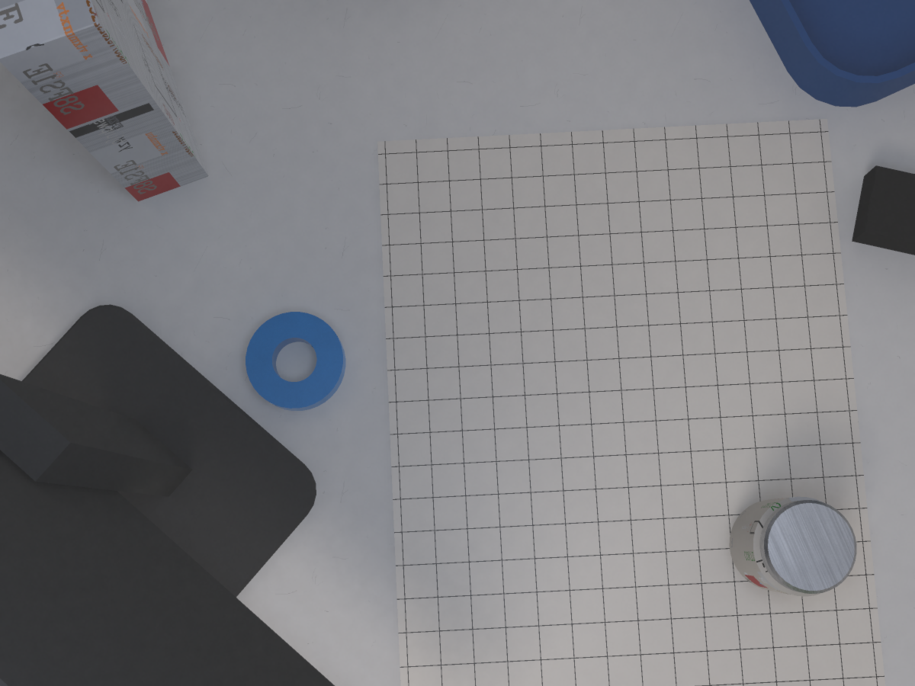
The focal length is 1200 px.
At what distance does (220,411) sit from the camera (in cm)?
86.2

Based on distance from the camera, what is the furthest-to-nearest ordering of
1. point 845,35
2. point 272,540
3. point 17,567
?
point 845,35, point 272,540, point 17,567

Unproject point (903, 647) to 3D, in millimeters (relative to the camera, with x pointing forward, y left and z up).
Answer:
(845, -314, -214)

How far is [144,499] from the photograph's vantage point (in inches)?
33.58

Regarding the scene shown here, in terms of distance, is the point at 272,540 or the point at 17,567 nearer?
the point at 17,567

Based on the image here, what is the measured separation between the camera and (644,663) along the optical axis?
0.843 meters

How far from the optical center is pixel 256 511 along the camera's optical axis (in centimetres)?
85.1

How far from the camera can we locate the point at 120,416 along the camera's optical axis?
815mm

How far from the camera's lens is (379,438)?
2.851 ft

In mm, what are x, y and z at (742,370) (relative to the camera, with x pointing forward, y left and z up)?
(874, -207, -20)

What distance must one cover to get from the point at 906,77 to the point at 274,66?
46.7 centimetres

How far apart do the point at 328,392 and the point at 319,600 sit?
0.484 feet

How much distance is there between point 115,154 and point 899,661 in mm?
642

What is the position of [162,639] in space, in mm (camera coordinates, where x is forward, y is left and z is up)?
(516, 127, -128)

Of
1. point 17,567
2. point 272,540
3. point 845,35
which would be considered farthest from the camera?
point 845,35

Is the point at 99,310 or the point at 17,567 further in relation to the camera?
the point at 99,310

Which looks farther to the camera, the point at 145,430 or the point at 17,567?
the point at 145,430

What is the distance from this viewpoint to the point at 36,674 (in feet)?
1.219

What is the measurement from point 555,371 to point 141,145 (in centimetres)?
32.9

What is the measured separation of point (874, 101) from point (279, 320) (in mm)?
474

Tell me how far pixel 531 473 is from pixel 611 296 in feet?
0.469

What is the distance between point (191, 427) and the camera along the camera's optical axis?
2.823ft

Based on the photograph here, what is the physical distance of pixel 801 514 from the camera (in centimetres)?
76.3
